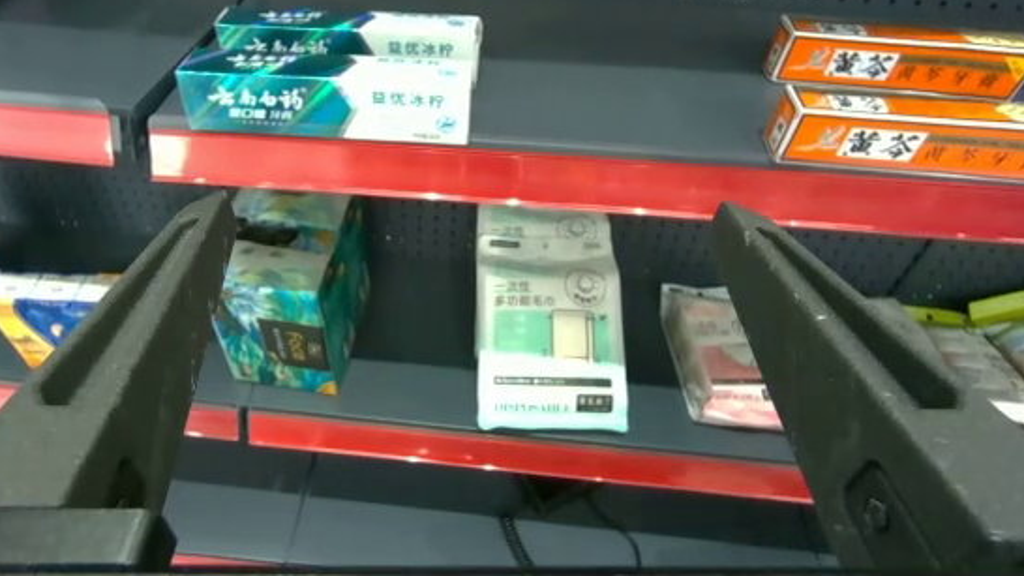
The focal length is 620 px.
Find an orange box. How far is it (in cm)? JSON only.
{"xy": [904, 134], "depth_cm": 41.0}
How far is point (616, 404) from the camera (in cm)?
70.5
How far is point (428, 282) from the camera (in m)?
0.88
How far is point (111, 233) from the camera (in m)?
0.91
